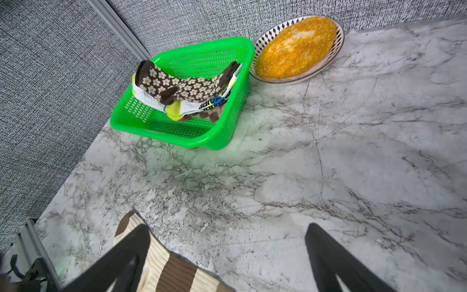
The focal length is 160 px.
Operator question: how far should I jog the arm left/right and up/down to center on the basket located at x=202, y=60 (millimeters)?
74 to the left, 74 up

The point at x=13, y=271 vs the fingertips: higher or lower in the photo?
lower

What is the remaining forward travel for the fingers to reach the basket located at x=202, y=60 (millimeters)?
432

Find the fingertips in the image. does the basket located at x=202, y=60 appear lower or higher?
higher

